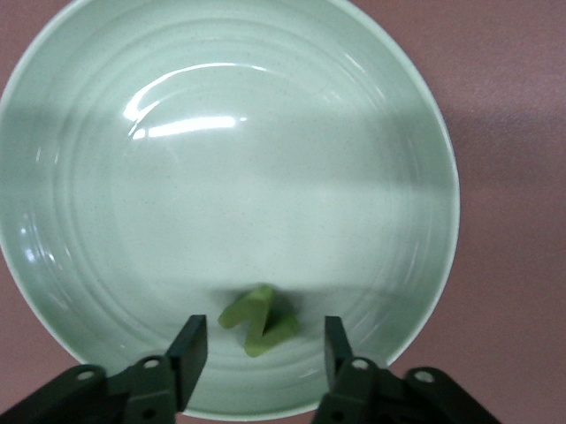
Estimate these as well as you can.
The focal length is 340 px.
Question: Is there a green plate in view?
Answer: yes

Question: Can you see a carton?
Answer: no

